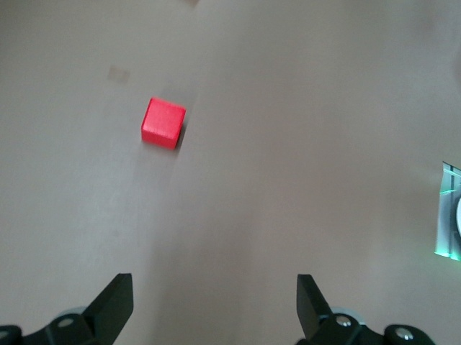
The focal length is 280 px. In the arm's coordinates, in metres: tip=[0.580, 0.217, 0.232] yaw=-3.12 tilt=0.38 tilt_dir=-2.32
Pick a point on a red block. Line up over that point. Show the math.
Red block: at (163, 118)
Going straight down, the gripper lands at: (180, 250)
Gap right in the picture ~ -0.029 m
Gap up in the picture ~ 0.175 m
Picture right, in the arm's axes = (cos(yaw), sin(yaw)) = (cos(-3.12), sin(-3.12)) = (-1.000, -0.022)
Picture up, in the arm's axes = (-sin(yaw), cos(yaw)) = (0.022, -1.000)
Move = gap right * picture right + gap up * picture up = -0.029 * (-1.000, -0.022) + 0.175 * (0.022, -1.000) = (0.033, -0.174) m
New position = tip + move = (0.580, 0.217) + (0.033, -0.174) = (0.613, 0.043) m
Distance to move = sqrt(0.033**2 + (-0.174)**2) = 0.177 m
Already lined up (within 0.02 m)? 0.177 >= 0.02, so no
